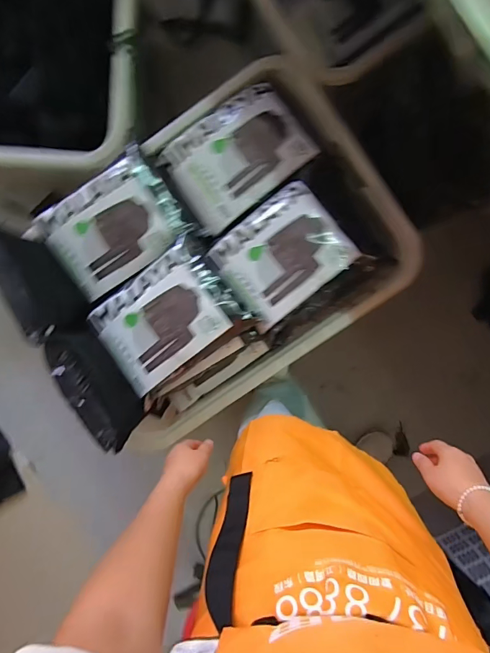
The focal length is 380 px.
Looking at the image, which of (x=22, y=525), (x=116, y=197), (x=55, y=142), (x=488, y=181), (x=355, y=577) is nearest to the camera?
(x=355, y=577)

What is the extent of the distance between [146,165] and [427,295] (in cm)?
105.5

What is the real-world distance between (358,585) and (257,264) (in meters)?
0.576

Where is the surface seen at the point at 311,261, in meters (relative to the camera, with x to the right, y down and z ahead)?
(0.130, -0.129, 0.751)

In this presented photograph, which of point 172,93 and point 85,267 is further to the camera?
point 172,93

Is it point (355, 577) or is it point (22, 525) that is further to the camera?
point (22, 525)

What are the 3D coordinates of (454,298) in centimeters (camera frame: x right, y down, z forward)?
(72.0, -9.5, 131.1)

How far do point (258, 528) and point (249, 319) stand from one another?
43.4 cm

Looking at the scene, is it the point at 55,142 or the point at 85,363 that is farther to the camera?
the point at 55,142

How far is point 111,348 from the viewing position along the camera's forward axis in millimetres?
794

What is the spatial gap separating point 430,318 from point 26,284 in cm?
127.5

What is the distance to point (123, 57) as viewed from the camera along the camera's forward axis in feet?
2.645

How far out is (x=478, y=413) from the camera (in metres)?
1.311

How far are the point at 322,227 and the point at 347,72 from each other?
33.0cm

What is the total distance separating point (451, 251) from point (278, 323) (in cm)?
81.7

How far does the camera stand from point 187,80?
1.015 metres

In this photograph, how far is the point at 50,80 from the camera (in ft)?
2.851

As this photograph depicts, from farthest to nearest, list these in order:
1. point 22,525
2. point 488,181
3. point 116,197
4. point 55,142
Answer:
point 22,525 > point 55,142 > point 116,197 > point 488,181

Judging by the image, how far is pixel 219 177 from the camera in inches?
31.31

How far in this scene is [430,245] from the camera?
4.322ft

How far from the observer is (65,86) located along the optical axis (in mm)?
888

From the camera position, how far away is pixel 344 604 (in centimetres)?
32.1

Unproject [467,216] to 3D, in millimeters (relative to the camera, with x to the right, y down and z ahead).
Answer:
(700, -346, 1200)
